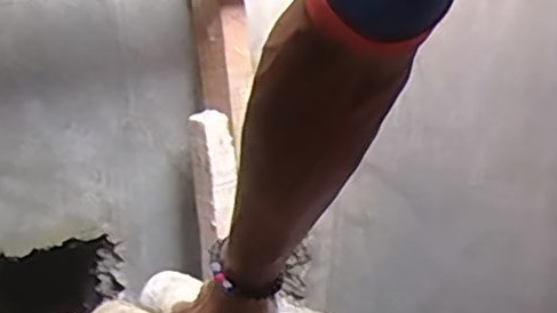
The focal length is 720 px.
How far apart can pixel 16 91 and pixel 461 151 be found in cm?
58.0

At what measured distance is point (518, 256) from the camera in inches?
38.67

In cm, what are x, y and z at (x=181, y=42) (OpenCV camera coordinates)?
(-12.3, -14.5, 93.7)

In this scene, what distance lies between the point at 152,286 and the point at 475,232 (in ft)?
1.529

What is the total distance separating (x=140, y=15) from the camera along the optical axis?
0.887m

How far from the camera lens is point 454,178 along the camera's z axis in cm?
102.4

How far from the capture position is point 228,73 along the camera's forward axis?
881 millimetres

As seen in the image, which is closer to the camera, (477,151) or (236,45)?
(236,45)

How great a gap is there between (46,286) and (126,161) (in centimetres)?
21.1

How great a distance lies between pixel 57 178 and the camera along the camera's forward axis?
2.984 feet

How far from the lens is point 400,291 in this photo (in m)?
1.181

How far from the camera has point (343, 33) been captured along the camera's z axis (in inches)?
14.09

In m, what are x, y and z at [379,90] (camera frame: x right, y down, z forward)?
(0.057, -0.037, 0.402)

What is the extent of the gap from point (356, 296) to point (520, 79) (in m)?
0.523

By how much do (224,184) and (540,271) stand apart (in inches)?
17.61

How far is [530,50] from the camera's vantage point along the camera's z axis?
86.3cm

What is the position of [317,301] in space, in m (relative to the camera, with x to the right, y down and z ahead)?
(0.073, 0.266, 1.295)

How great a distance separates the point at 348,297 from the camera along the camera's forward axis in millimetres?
1253

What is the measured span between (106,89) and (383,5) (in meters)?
0.631
